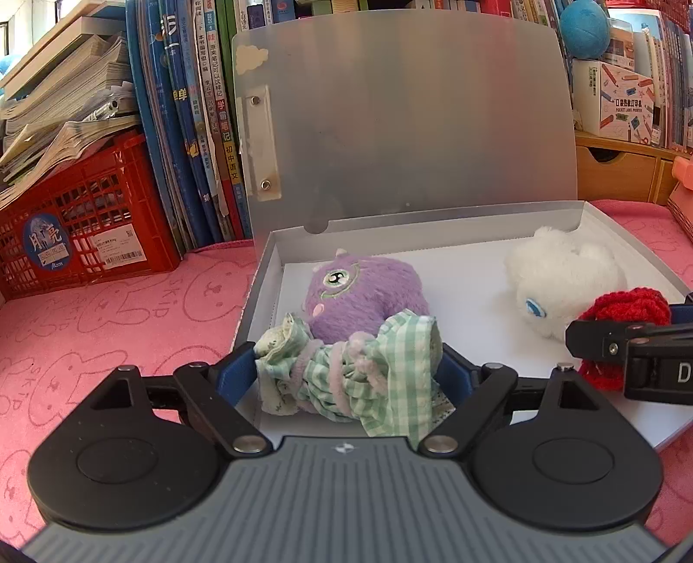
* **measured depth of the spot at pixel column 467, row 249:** 0.254 m.
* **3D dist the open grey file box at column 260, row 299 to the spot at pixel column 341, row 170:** 0.130 m.
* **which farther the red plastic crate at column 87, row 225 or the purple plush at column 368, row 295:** The red plastic crate.
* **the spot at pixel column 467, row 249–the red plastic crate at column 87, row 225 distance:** 0.379 m.
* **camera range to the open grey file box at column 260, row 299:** 0.196 m.
